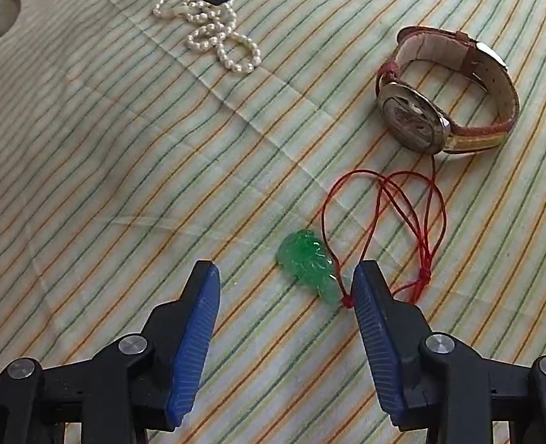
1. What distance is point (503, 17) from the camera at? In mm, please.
It's 160 mm away.
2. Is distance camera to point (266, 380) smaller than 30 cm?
Yes.
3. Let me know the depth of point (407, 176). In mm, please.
About 142 mm.
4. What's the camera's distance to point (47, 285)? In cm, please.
15 cm, roughly.
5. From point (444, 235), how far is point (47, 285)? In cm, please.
Approximately 16 cm.
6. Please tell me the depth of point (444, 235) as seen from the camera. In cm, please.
It's about 13 cm away.
